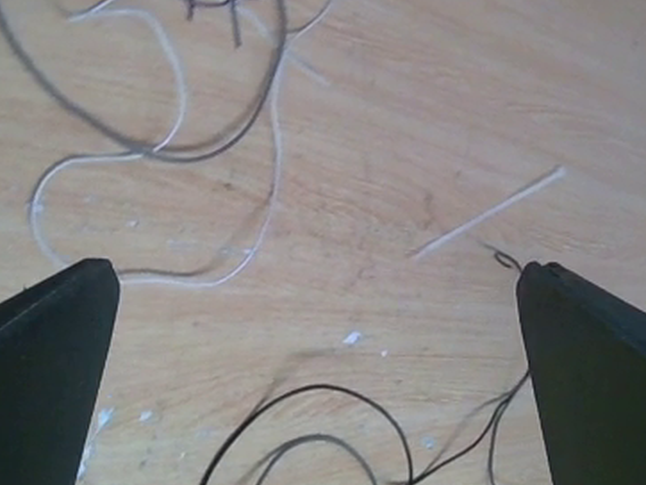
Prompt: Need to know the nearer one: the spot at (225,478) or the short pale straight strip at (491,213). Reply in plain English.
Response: Pretty sure it's the spot at (225,478).

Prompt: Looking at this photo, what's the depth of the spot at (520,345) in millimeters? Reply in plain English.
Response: The camera is 627 mm from the spot at (520,345).

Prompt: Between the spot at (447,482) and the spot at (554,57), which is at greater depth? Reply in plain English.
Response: The spot at (554,57), by depth.

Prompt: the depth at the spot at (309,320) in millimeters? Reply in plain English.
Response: That's 456 mm.

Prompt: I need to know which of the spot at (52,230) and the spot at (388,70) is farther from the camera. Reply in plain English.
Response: The spot at (388,70), by depth.

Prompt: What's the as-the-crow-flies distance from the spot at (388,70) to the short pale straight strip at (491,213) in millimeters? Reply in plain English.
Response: Just about 166 mm.

